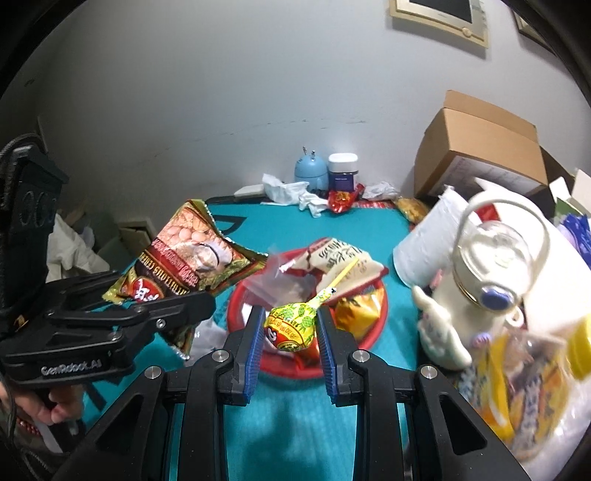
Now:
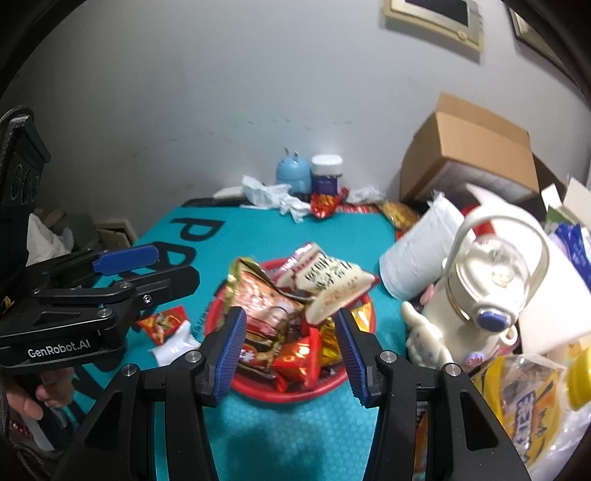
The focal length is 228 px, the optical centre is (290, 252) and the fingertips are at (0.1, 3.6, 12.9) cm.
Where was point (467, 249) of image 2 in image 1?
[471, 234]
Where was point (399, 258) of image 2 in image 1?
[411, 247]
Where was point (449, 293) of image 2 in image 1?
[456, 277]
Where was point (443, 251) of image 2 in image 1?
[452, 239]
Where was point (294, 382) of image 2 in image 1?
[311, 360]
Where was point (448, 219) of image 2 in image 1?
[455, 208]
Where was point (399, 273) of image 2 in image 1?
[411, 262]
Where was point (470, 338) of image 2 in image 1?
[476, 319]
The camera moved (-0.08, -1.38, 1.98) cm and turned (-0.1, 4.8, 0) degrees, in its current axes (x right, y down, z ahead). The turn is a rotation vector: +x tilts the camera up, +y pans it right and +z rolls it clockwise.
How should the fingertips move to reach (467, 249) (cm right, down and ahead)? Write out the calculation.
Match in image 1: (471, 234)
Lens distortion: too large to triangulate
Depth: about 14.6 cm
Right of the camera: about 14.6 cm
Down from the camera: about -0.3 cm
From the fingertips = (right, down, depth) - fingertips = (14.6, -0.3, 14.6) - (0.1, 3.6, 12.9) = (14.5, -3.9, 1.7) cm
If I closed now, would that point be between the fingertips? no
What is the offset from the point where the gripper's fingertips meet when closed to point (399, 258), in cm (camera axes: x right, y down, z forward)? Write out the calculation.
Match in image 1: (411, 247)
Lens distortion: too large to triangulate
Depth: about 26.8 cm
Right of the camera: about 13.8 cm
Down from the camera: about 0.7 cm
From the fingertips = (right, down, depth) - fingertips = (13.8, 0.7, 26.8) - (0.1, 3.6, 12.9) = (13.7, -2.9, 13.9) cm
If I closed now, would that point be between the fingertips? no
